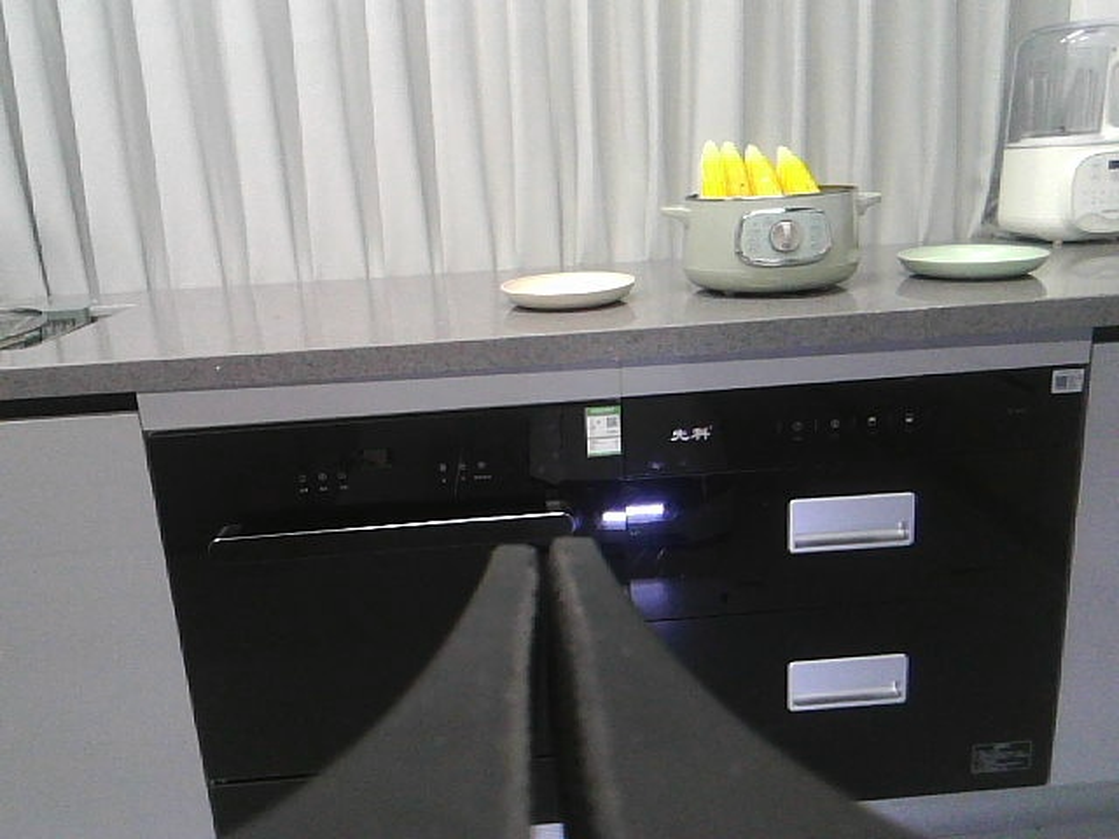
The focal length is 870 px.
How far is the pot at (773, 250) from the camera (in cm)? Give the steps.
Actual span ≈ 12.3 cm
Endpoints: (770, 197), (777, 291)
Apparent span = √((777 − 770)² + (291 − 197)²) = 94 px
Distance = focal length × actual span ÷ apparent span = 870 × 12.3 ÷ 94 = 113.8 cm
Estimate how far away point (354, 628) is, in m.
1.138
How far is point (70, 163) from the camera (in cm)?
160.8
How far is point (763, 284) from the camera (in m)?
1.158
